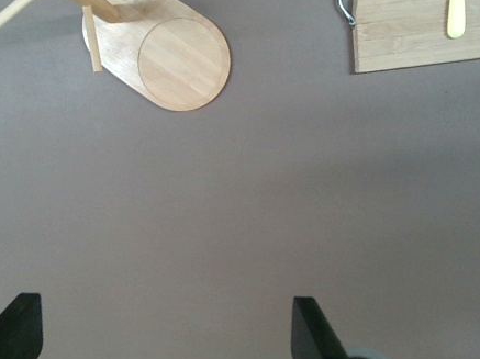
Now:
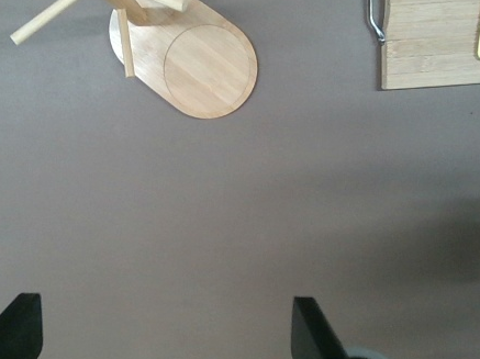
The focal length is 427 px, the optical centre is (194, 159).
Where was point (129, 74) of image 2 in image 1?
[96, 69]
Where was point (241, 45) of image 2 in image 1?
[212, 36]
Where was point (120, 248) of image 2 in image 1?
[106, 243]
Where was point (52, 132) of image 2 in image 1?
[32, 132]
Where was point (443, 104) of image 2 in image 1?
[417, 85]
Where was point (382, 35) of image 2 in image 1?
[352, 19]
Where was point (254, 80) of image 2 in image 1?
[228, 71]
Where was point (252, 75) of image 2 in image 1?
[225, 65]
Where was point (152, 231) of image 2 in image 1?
[136, 225]
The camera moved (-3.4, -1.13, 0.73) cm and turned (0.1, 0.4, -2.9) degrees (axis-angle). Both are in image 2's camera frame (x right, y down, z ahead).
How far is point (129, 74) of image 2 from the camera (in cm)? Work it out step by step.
In image 1: (96, 69)
Lens distortion: small
Corrected for the turn = (96, 69) rotated by (-0.1, -0.4, 2.9) degrees = (98, 65)
Parallax in x = 98 - 129 = -31 px
Pixels from centre = 98 - 194 = -96 px
Depth = (focal length * move right - pixels from centre * move ahead) / parallax = (427 * (-3.4) - (-96) * 0.73) / (-31) = (-1451.8 - (-70.08)) / (-31) = -1381.72 / (-31) = 44.6 cm
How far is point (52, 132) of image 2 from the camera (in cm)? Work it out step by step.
In image 1: (32, 132)
Lens distortion: small
Corrected for the turn = (32, 132) rotated by (-0.1, -0.4, 2.9) degrees = (30, 124)
Parallax in x = 30 - 52 = -22 px
Pixels from centre = 30 - 194 = -164 px
Depth = (focal length * move right - pixels from centre * move ahead) / parallax = (427 * (-3.4) - (-164) * 0.73) / (-22) = (-1451.8 - (-119.72)) / (-22) = -1332.08 / (-22) = 60.5 cm
